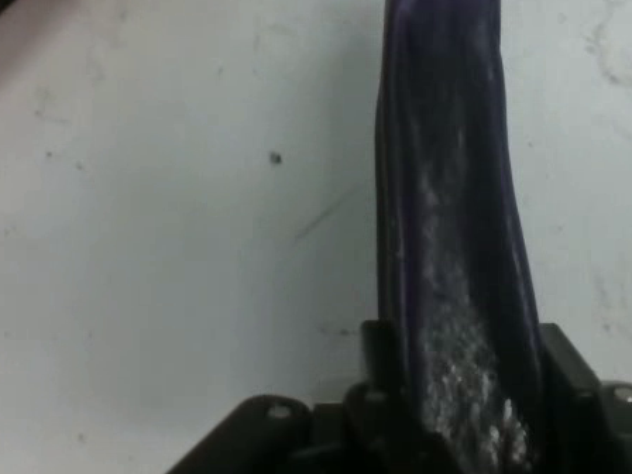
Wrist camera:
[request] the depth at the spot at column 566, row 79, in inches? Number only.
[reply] 11.0
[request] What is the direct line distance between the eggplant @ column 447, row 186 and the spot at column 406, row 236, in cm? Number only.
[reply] 1.4
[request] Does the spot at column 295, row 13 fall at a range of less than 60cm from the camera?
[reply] Yes.
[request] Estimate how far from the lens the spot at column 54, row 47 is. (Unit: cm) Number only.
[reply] 29.1
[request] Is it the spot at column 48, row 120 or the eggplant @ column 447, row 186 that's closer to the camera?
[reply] eggplant @ column 447, row 186
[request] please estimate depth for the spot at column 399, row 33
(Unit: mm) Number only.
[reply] 195
